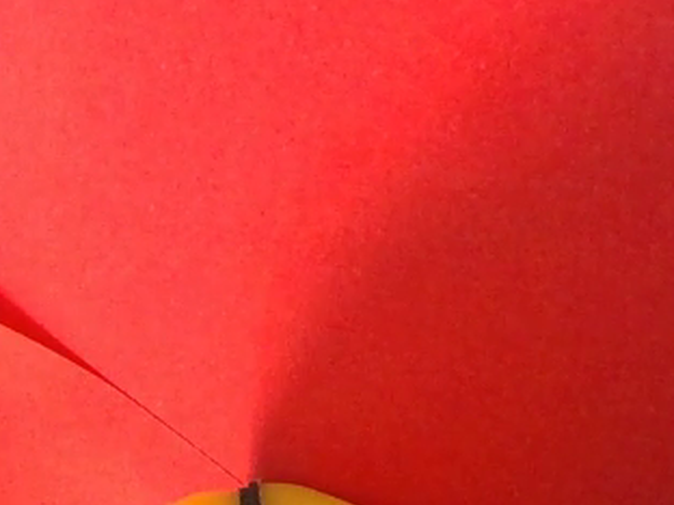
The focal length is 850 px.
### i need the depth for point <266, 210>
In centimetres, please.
about 8 cm

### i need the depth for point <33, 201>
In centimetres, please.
about 11 cm

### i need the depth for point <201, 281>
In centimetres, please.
about 9 cm

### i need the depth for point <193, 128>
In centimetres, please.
about 9 cm

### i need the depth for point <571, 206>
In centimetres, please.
about 7 cm

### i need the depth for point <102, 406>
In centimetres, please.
about 11 cm

